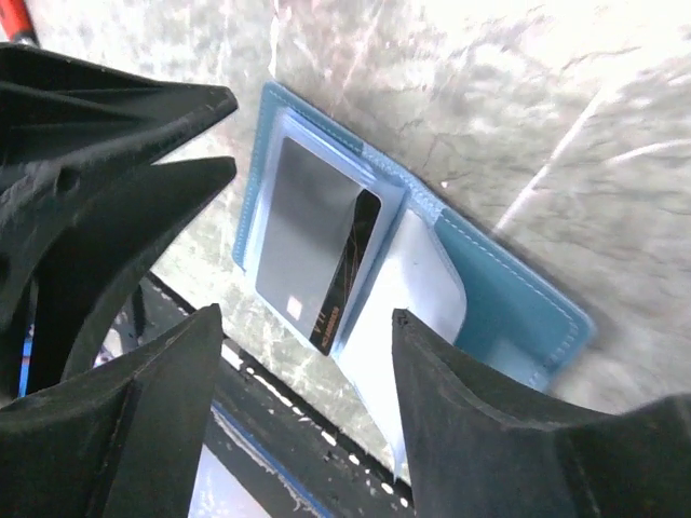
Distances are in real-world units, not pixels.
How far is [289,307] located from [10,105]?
13.4 cm

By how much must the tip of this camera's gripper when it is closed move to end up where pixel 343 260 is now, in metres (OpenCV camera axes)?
(0.013, -0.017, 0.041)

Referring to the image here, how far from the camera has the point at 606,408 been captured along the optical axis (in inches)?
5.96

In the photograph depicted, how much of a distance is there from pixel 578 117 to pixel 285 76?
0.119 metres

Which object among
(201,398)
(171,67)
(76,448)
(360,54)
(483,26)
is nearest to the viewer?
(76,448)

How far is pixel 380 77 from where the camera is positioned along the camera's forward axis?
168 millimetres

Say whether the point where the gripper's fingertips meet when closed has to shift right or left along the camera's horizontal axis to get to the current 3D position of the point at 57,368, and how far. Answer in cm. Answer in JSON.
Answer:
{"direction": "left", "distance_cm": 7.8}

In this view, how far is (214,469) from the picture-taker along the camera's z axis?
38.1 centimetres

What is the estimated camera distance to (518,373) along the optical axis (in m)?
0.168

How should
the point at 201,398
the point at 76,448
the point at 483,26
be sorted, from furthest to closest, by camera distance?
the point at 483,26 > the point at 201,398 > the point at 76,448

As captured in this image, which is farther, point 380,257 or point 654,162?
point 380,257

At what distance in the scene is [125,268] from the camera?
0.553ft

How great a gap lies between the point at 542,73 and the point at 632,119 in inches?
1.04

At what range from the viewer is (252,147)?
0.751 feet

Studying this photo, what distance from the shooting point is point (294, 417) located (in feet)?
0.908

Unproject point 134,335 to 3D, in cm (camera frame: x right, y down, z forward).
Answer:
(-18.3, 6.6, 39.6)

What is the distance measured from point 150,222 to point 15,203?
6.8 centimetres

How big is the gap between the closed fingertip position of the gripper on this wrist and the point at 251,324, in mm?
140

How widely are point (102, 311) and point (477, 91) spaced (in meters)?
0.146

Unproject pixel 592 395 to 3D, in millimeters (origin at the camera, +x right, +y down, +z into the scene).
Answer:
(78, 44, 153)

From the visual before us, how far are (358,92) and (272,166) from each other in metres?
0.051

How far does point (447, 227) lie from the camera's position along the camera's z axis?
16.6 centimetres

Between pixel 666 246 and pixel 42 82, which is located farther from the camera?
pixel 42 82

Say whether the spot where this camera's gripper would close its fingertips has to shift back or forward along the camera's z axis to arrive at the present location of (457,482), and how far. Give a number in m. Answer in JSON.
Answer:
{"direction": "back", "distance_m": 0.075}

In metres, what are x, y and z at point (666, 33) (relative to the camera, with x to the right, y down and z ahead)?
(0.076, -0.053, 0.114)

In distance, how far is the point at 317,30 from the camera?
18.1 cm
